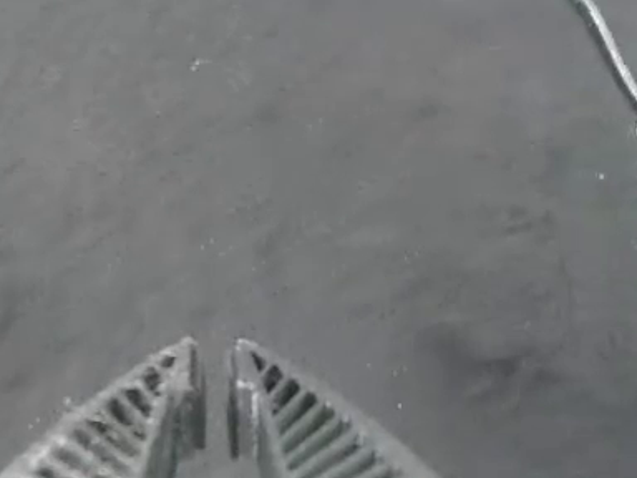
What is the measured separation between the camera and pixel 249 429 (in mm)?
121

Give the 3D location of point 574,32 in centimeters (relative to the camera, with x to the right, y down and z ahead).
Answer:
(7.7, -6.2, 23.6)

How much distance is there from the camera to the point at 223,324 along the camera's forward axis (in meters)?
0.203

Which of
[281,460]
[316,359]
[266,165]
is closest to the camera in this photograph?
[281,460]

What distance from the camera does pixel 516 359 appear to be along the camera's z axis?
0.648 ft

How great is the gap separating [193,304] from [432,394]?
0.224 feet

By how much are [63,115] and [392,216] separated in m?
0.107

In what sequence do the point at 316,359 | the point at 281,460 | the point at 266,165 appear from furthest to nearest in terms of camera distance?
the point at 266,165
the point at 316,359
the point at 281,460

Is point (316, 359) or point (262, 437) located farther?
point (316, 359)

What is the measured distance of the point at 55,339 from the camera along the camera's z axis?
204 mm

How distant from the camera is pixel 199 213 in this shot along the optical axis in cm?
21.7

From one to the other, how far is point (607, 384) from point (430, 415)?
45 mm

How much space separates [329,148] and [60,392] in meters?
0.103

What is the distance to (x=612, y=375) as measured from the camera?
196mm

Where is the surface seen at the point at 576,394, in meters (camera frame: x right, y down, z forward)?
(0.065, 0.039, 0.194)

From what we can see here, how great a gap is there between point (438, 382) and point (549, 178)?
0.221 ft

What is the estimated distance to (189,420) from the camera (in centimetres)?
11.8

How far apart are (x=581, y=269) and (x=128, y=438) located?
143 millimetres

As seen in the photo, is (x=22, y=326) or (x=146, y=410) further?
(x=22, y=326)

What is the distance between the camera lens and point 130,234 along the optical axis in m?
0.215

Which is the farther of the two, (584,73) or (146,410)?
(584,73)

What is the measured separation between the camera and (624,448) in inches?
7.40

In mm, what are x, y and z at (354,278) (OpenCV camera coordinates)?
(10, 11, 207)
